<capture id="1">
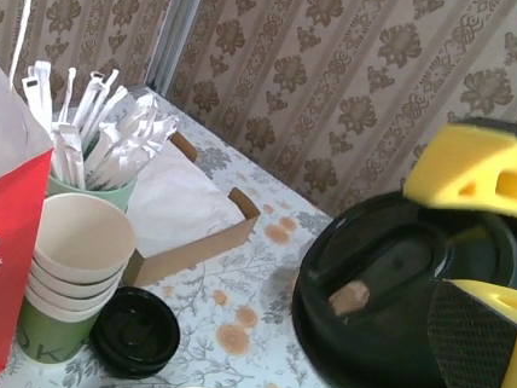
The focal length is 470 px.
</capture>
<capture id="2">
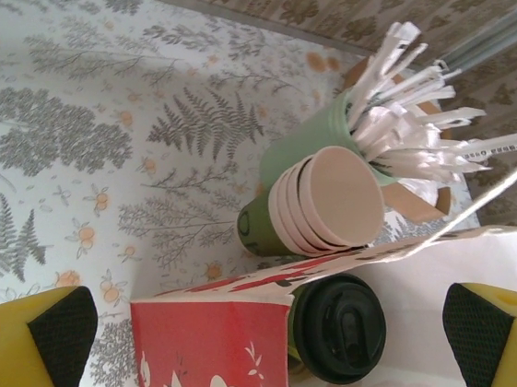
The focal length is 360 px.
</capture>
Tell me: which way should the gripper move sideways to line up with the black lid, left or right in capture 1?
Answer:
left
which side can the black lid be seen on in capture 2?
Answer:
right
